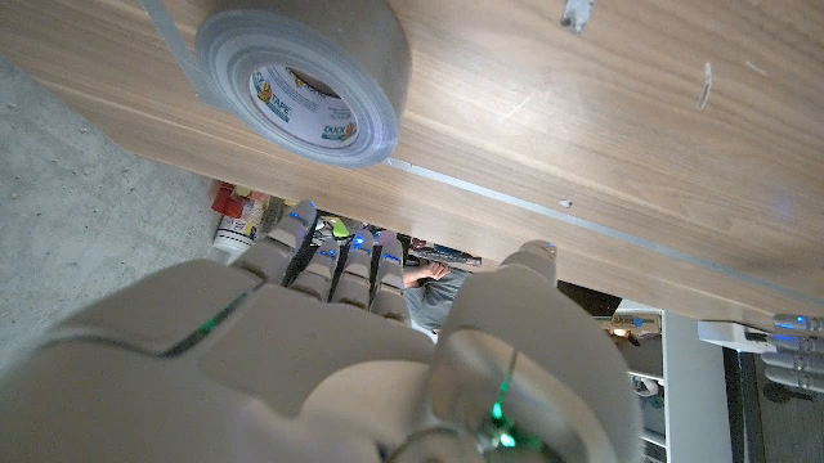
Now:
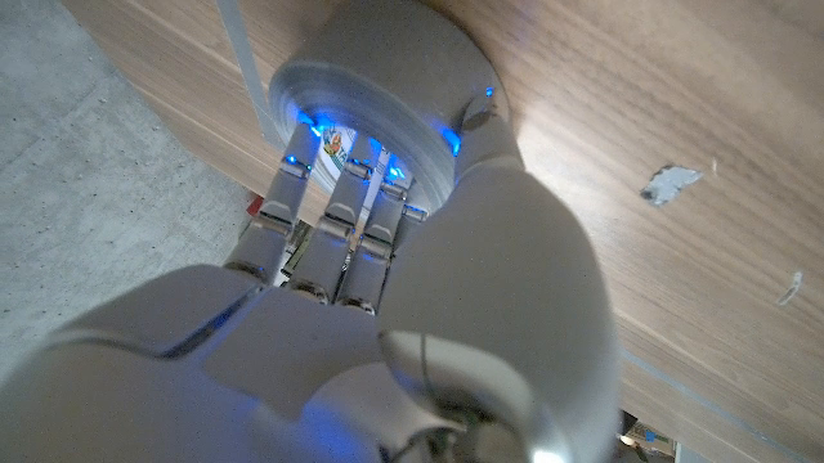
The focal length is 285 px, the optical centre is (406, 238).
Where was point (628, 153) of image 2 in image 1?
out of view
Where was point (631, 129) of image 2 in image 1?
out of view
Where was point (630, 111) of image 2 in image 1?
out of view
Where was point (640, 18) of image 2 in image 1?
out of view
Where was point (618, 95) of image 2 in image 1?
out of view
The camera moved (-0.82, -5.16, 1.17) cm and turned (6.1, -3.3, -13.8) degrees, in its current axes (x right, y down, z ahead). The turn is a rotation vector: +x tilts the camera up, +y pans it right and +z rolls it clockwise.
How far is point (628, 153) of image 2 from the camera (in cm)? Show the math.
In image 1: out of view, so can't triangulate
Estimated depth ≈ 14.9 cm
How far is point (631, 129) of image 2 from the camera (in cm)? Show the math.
In image 1: out of view, so can't triangulate
Estimated depth ≈ 13.8 cm
